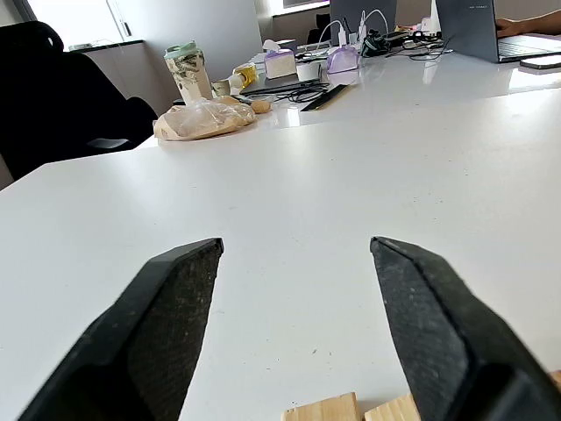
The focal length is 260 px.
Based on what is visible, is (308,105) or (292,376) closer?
(292,376)

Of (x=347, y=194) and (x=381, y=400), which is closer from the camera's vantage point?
(x=381, y=400)

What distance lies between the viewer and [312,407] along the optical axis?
0.126 m

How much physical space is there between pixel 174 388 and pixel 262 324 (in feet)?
0.429

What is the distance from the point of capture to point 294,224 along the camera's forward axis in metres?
0.289

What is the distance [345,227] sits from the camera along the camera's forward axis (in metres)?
0.269

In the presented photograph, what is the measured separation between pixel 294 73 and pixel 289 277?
0.876 metres

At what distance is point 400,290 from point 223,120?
23.00 inches

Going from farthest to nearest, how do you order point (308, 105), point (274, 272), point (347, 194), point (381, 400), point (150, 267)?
1. point (308, 105)
2. point (347, 194)
3. point (274, 272)
4. point (381, 400)
5. point (150, 267)

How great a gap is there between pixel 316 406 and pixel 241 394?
0.171ft

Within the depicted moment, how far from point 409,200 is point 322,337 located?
0.611 ft

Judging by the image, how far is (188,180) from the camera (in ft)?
1.417

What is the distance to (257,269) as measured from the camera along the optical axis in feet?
0.782

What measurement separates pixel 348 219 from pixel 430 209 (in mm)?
82

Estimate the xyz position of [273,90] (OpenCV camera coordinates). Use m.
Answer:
(-0.048, -0.421, 0.817)

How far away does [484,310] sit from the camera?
5.7 centimetres

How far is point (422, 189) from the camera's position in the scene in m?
0.300

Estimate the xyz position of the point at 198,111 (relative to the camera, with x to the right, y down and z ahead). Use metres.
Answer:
(-0.202, -0.260, 0.596)

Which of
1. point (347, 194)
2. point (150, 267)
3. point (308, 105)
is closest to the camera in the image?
point (150, 267)

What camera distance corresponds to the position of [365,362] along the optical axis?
16.1 cm

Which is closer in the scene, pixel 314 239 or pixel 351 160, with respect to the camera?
pixel 314 239

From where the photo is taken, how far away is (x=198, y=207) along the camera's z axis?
0.355m

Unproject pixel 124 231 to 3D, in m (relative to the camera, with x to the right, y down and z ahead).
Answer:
(-0.204, 0.006, 0.330)
